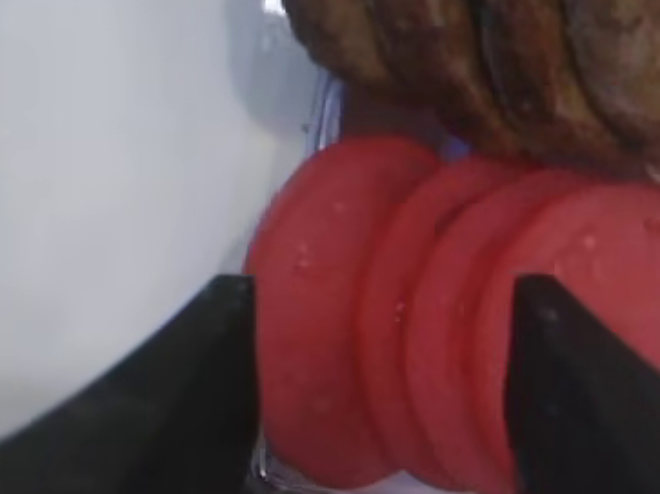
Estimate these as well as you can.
**Given 0.1 m, is the surface at (204, 0) nearer the camera than that? Reply YES or NO.**
NO

**Estimate the distance from the camera to the surface at (593, 469). No need to be exact.**
0.08 m

**Is the surface at (460, 171) less than 0.5 m away from where the picture was taken? Reply YES or NO.**
YES

**Give me the depth of the surface at (604, 253). No need to be exact.**
0.21 m

**Say how far the surface at (604, 253) is from the surface at (204, 0). No need to be exact.**
0.13 m

**More than 0.098 m between the camera and the surface at (559, 200)? Reply YES or NO.**
YES

**How far away from the viewer does the surface at (270, 262) sit? No need to be exact.**
0.19 m

**What's the distance to the surface at (588, 355) from the camera position? No need to be exact.**
0.09 m

